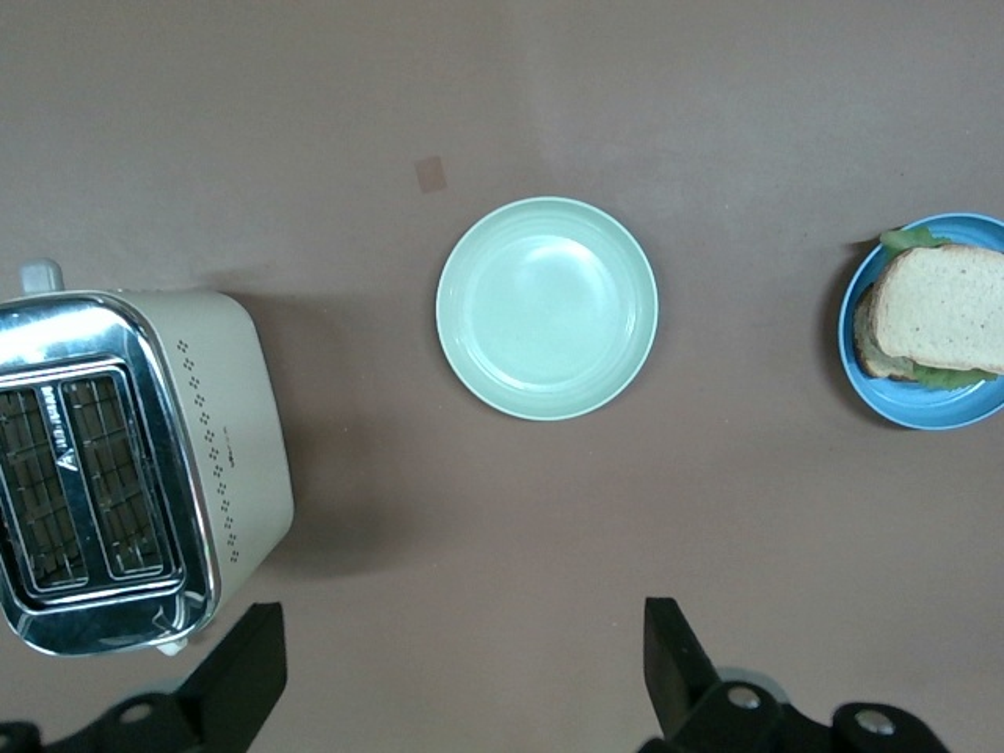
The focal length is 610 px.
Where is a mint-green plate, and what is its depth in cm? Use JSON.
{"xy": [549, 298], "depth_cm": 56.0}
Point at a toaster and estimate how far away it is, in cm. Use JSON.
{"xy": [148, 494], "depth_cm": 40.5}
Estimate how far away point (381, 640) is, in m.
0.619
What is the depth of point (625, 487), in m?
0.596
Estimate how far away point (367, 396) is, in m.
0.580
